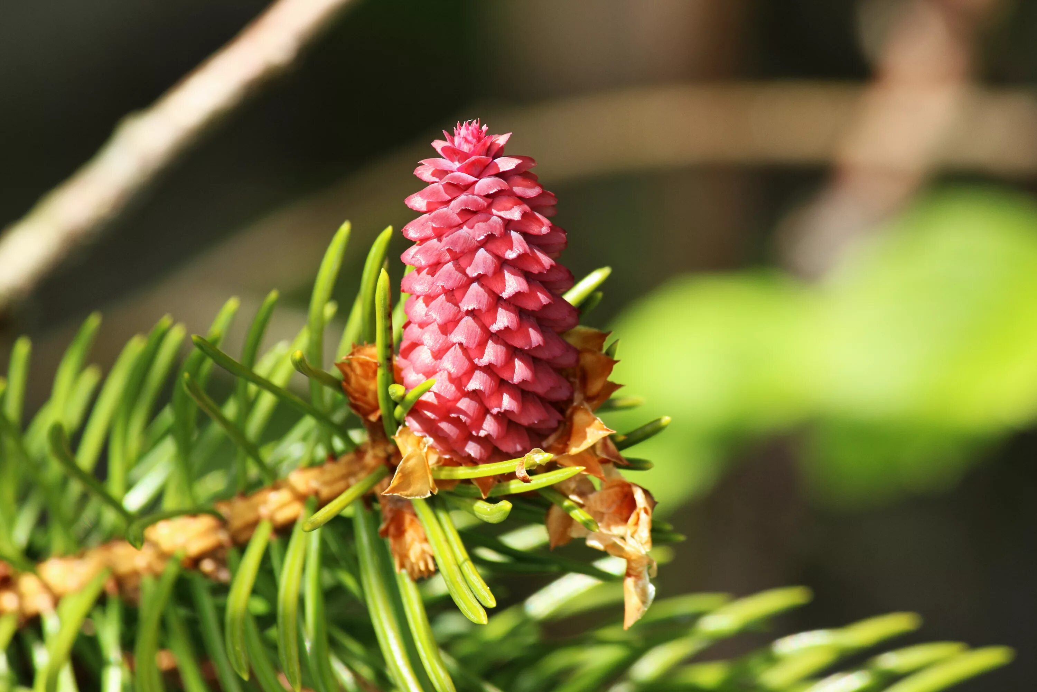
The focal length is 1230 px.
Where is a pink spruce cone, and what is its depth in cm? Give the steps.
Position in the image: (486, 301)
Endpoints: (477, 120), (493, 460)
Apparent span = √((493 - 477)² + (460 - 120)²) = 340 px
Actual span ≈ 3.4 cm
Distance from the camera = focal length × actual span / apparent span = 1230 × 3.4 / 340 = 12.3 cm
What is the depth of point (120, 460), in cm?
15.2
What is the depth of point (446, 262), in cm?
12.2
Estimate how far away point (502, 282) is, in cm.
12.0
